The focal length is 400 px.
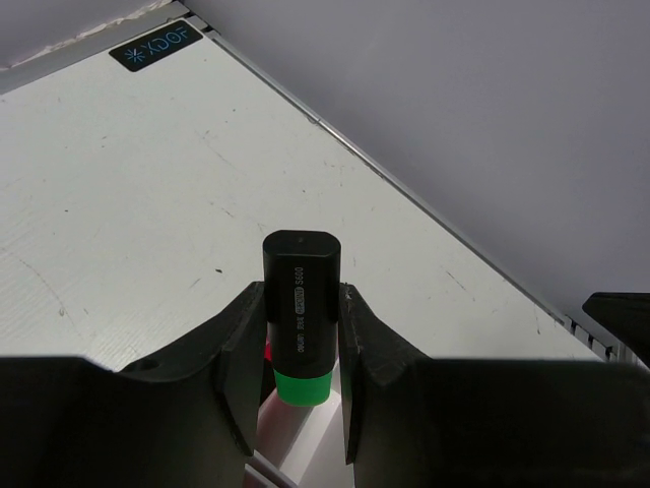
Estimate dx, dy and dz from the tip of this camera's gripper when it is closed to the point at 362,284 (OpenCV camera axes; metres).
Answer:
(0.050, 0.019, 0.246)

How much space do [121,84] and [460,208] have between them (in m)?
0.416

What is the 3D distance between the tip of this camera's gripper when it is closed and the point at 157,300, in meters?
0.205

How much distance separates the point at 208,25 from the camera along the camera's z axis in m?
0.500

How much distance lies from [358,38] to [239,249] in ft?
0.899

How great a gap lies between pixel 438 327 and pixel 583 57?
0.928ft

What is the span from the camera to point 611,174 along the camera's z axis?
15.97 inches

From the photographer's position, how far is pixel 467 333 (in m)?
0.419

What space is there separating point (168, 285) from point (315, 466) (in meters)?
0.178

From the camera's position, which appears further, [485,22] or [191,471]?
[485,22]

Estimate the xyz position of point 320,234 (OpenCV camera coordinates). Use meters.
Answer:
(0.001, -0.004, 0.134)

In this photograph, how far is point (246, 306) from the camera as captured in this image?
116 mm

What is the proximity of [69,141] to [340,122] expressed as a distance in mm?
309

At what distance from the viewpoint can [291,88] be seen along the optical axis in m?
0.514

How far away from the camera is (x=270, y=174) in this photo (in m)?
0.413

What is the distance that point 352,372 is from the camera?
0.228 feet

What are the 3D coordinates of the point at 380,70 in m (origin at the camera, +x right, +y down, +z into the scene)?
(0.072, -0.202, 0.453)

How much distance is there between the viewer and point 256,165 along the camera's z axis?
1.346 feet

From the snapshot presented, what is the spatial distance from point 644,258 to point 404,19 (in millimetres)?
376

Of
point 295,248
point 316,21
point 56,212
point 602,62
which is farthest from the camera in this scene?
point 316,21

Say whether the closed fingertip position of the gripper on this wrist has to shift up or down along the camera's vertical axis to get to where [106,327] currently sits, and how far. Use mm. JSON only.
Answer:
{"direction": "down", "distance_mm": 42}

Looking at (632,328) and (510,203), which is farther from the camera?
(510,203)

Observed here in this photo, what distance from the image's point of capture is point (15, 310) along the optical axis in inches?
10.79

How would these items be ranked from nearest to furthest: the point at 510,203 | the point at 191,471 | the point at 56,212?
the point at 191,471
the point at 56,212
the point at 510,203

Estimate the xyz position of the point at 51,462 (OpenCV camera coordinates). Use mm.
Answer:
(-22, 18, 33)

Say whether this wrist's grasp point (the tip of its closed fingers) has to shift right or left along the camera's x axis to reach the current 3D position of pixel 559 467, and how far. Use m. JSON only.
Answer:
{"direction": "right", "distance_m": 0.023}

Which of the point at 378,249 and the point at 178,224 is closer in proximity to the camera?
the point at 178,224
